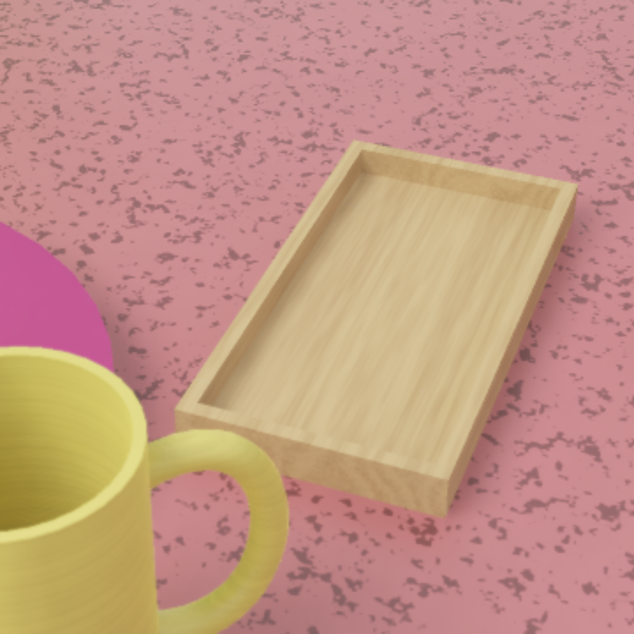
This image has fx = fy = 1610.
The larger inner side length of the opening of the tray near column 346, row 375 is 16 cm.
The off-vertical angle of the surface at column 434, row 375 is 90 deg.
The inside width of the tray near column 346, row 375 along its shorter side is 8 cm.
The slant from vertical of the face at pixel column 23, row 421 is 0 deg.
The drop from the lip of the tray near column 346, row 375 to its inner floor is 1 cm.
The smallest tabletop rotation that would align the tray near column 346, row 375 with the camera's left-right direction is 70 deg.
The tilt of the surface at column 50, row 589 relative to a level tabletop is 90 deg.
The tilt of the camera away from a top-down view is 53 deg.
